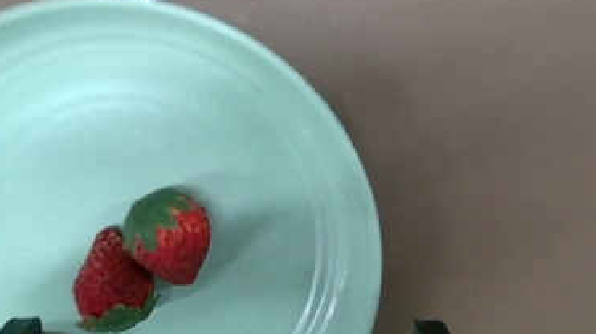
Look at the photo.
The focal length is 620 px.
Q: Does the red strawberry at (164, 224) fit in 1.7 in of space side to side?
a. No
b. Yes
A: b. Yes
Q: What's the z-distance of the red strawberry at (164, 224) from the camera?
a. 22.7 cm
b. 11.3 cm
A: a. 22.7 cm
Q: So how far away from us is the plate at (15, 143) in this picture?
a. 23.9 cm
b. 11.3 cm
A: a. 23.9 cm
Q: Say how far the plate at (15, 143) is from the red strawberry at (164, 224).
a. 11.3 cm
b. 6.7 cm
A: b. 6.7 cm
